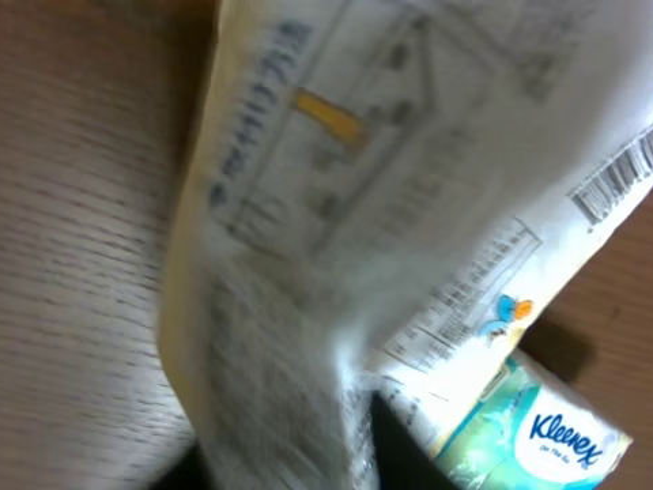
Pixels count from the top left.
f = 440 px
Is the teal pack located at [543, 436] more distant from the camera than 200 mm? No
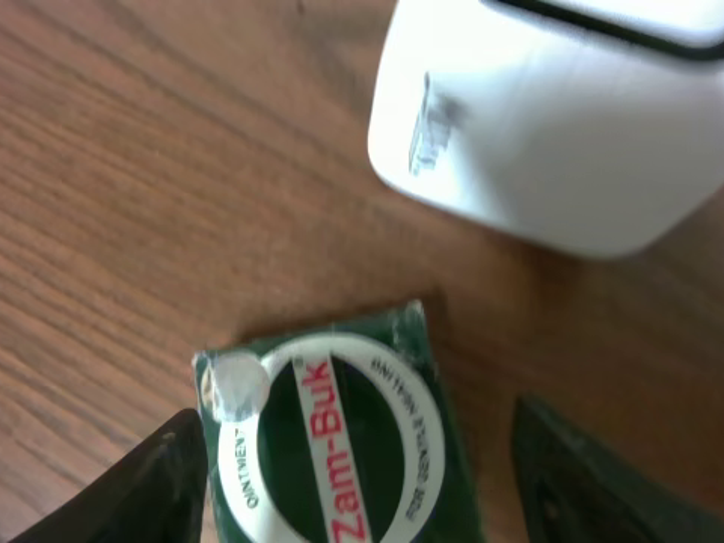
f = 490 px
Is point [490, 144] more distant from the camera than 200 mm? No
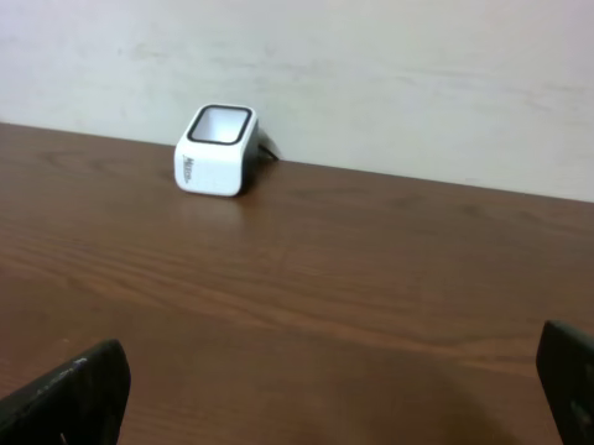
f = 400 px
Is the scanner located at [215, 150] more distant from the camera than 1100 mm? No
